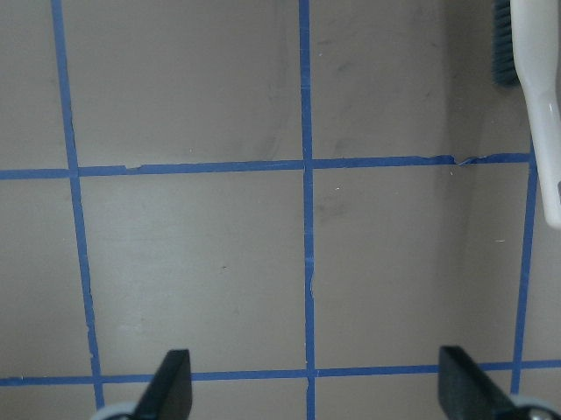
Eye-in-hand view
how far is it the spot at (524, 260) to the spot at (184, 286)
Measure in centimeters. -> 37.7cm
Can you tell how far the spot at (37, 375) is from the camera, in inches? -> 18.4in
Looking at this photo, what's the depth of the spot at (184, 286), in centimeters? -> 44.9cm
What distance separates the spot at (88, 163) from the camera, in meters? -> 0.425m
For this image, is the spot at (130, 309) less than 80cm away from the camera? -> yes
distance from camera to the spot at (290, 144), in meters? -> 0.422m
